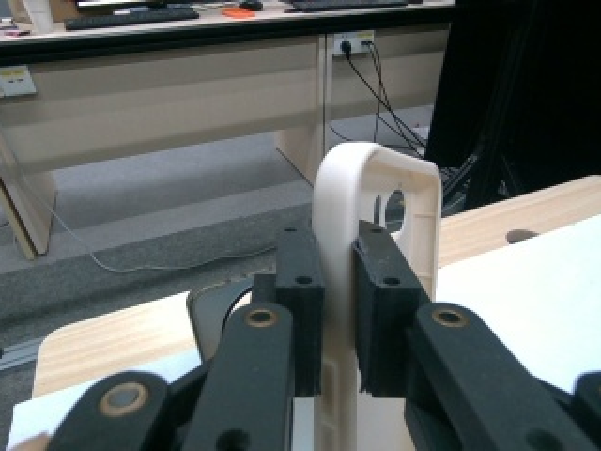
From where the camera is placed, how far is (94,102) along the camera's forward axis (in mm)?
1355

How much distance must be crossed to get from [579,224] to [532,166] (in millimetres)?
987

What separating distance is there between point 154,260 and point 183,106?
57.8cm

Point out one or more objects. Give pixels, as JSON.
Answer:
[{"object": "case", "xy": [387, 183]}]

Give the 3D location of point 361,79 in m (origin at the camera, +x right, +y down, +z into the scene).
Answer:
(0.244, -0.583, 1.633)

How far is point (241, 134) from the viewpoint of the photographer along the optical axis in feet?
5.318

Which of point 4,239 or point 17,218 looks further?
point 4,239

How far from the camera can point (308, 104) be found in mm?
1646

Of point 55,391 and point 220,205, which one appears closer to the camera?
point 55,391

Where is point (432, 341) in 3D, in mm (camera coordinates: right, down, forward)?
(21, 18, 65)

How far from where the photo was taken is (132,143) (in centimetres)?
148.4

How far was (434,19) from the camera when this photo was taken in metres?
1.244

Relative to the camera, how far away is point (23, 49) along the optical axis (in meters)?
0.882

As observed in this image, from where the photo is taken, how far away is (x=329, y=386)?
10.2 cm

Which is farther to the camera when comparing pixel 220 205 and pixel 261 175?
pixel 261 175

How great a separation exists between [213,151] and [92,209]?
0.738 meters

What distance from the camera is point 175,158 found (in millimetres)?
2240

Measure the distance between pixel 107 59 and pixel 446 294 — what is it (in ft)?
4.323
